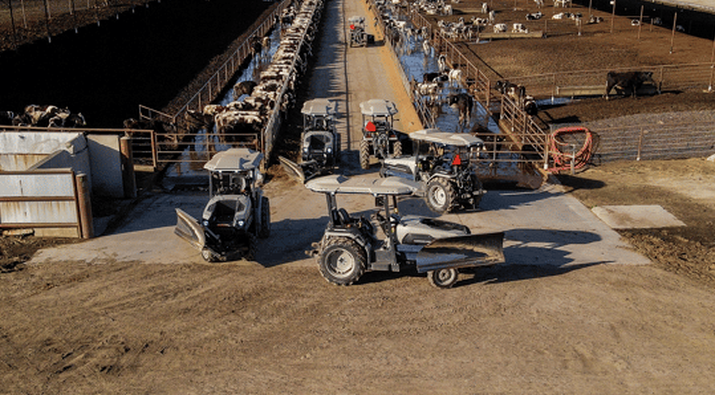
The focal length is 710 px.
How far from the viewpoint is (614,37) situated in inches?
1930

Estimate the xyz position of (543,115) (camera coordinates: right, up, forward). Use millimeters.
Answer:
(7545, 3304, 29137)

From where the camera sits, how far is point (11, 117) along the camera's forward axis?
26.3 meters

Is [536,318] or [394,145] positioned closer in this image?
[536,318]

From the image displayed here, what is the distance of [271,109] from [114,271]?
546 inches

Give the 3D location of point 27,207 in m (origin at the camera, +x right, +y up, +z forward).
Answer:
(-7.60, -0.23, 16.16)

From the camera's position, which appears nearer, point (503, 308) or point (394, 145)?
point (503, 308)

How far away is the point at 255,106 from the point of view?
27.6 m

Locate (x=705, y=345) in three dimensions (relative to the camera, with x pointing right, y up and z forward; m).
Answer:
(5.61, -2.39, 11.46)

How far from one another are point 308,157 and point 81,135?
6.40 metres

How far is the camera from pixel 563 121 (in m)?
28.3

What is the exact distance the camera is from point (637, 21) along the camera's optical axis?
188ft

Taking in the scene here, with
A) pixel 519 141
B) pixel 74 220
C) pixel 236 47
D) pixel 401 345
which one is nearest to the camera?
pixel 401 345

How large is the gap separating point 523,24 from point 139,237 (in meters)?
46.9

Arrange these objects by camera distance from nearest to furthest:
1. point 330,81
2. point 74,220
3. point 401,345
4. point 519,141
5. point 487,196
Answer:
point 401,345 → point 74,220 → point 487,196 → point 519,141 → point 330,81

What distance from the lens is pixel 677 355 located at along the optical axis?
1111 centimetres

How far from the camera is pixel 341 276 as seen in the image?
1344cm

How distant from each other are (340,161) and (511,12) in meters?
50.1

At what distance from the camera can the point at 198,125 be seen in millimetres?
27906

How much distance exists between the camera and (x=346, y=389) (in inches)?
400

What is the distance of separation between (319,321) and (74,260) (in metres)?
6.06

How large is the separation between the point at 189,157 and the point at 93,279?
11.1 meters

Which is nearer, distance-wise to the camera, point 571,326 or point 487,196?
point 571,326
